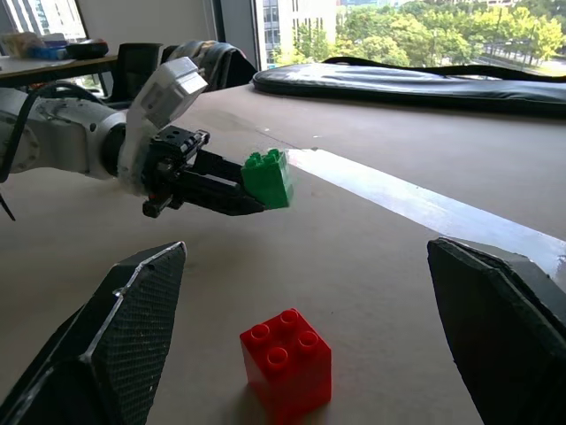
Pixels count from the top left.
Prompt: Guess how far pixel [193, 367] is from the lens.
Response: About 19.0 centimetres.

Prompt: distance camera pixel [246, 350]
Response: About 15.8 centimetres.

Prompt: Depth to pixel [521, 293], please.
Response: About 6.5 centimetres.

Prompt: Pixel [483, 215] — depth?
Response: About 28.6 centimetres.

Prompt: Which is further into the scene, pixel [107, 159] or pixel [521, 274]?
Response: Pixel [107, 159].

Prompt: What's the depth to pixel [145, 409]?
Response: About 7.2 centimetres.

